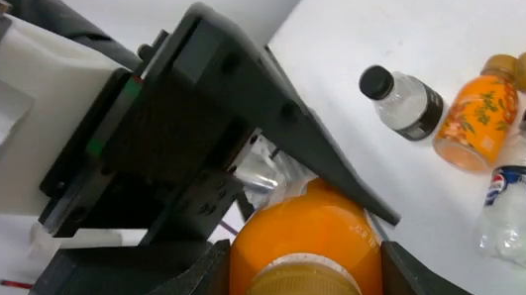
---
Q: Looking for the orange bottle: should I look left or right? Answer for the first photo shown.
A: right
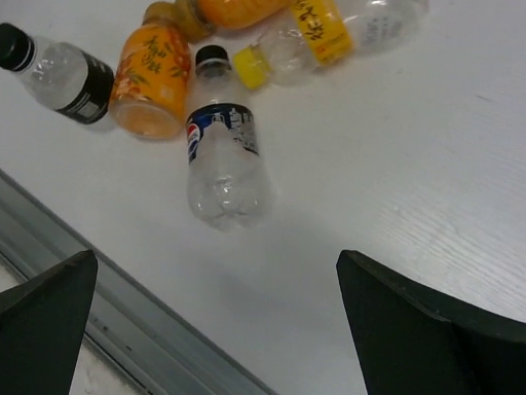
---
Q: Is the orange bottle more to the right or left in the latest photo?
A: left
